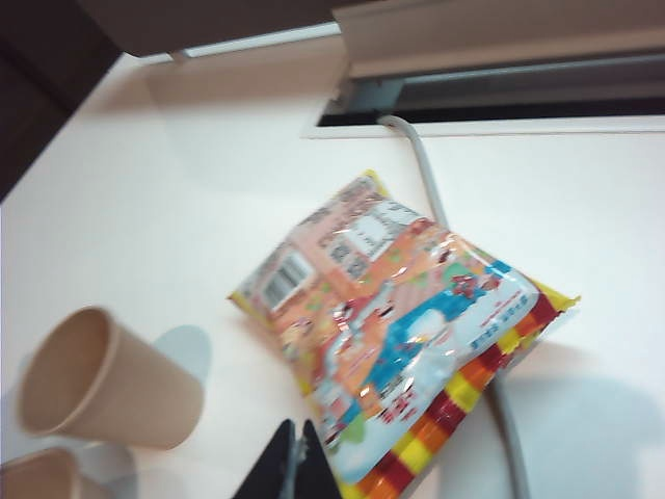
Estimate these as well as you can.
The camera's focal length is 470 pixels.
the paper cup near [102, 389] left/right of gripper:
left
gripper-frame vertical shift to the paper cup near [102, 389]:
11.6cm down
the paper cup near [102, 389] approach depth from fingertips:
11.3cm
